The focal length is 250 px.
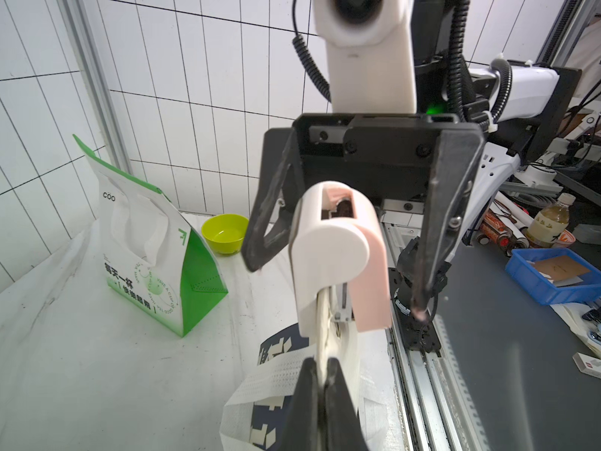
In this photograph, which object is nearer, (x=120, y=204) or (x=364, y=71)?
(x=364, y=71)

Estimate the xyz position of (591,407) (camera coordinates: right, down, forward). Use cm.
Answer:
(49.5, 29.2, 39.4)

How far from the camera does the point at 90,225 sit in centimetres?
64.8

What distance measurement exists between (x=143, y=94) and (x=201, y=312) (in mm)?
528

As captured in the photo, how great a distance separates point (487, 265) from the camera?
669 mm

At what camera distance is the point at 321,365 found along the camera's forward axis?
83 millimetres

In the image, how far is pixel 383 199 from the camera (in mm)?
176

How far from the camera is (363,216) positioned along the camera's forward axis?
3.32 inches

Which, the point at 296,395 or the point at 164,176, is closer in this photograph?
the point at 296,395

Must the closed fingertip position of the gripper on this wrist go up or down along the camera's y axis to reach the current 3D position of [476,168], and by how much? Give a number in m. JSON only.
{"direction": "up", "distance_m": 0.077}

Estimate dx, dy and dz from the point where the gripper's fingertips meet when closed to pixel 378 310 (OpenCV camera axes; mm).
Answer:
(23, -20, 1)

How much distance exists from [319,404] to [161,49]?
29.20 inches

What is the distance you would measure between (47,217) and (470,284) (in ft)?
3.172

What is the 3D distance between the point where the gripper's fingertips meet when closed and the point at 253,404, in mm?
121

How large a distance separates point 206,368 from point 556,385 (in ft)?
1.993

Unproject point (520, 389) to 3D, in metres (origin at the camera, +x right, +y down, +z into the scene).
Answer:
(0.381, 0.267, 0.411)

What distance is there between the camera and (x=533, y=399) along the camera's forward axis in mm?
399

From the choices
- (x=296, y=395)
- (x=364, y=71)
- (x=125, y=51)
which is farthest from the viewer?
(x=125, y=51)

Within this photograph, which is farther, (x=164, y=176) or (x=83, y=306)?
(x=164, y=176)

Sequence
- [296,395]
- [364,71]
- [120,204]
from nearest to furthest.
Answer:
[296,395]
[364,71]
[120,204]

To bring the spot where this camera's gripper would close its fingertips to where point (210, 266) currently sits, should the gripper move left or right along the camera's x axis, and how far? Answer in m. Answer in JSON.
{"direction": "left", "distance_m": 0.162}

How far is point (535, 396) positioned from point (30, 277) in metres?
0.935

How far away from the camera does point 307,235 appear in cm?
8.1

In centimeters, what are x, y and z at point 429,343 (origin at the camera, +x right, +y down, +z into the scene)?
(24.0, 20.6, 45.5)

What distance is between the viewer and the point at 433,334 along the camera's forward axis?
0.473 meters

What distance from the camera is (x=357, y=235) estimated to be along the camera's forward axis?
79 millimetres

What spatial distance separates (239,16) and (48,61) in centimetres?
38.1
